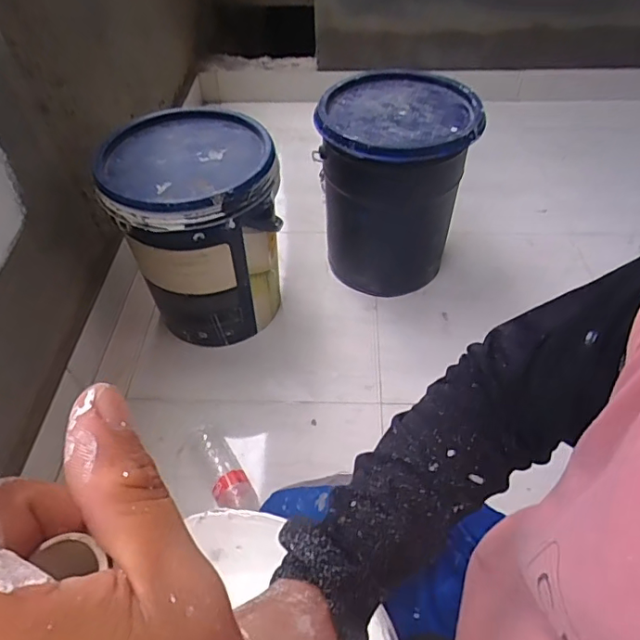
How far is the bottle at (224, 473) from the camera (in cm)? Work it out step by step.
Edge pixels: (201, 427), (242, 509)
Actual size: about 15.9 cm
Size in the image = sqrt((242 - 201)^2 + (509 - 427)^2) = 92 px
Focal length: about 520 px
Distance from the camera = focal length * actual size / size in the image = 520 * 15.9 / 92 = 89.9 cm
